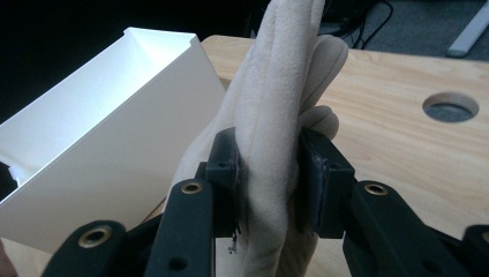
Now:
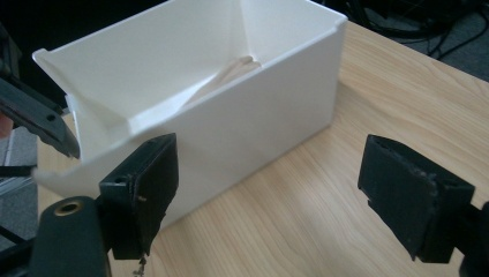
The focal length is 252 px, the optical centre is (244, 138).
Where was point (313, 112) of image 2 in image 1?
[212, 113]
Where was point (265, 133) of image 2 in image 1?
[173, 139]
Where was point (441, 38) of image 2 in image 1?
[360, 30]
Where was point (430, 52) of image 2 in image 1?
[355, 43]
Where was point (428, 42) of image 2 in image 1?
[351, 35]
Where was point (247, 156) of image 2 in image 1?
[167, 163]
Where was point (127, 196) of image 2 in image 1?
on the gripper
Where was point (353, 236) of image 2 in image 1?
hidden
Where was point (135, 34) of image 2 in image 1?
[59, 100]
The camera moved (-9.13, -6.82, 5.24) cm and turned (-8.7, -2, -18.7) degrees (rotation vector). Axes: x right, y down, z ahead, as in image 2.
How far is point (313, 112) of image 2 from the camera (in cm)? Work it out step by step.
Match in image 1: (212, 113)
Lens distortion: small
Corrected for the turn = (212, 113) rotated by (8.7, 2, 18.7) degrees = (236, 66)
Parallax in x = 236 - 313 = -77 px
Pixels from centre = 236 - 244 = -8 px
Depth = (focal length * move right - pixels from centre * move ahead) / parallax = (252 * (-9.13) - (-8) * 5.24) / (-77) = (-2300.76 - (-41.92)) / (-77) = -2258.84 / (-77) = 29.3 cm
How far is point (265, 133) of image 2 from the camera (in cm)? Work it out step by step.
Match in image 1: (173, 139)
Lens distortion: small
Corrected for the turn = (173, 139) rotated by (8.7, 2, 18.7) degrees = (191, 80)
Parallax in x = 191 - 265 = -74 px
Pixels from centre = 191 - 244 = -53 px
Depth = (focal length * move right - pixels from centre * move ahead) / parallax = (252 * (-9.13) - (-53) * 5.24) / (-74) = (-2300.76 - (-277.72)) / (-74) = -2023.04 / (-74) = 27.3 cm
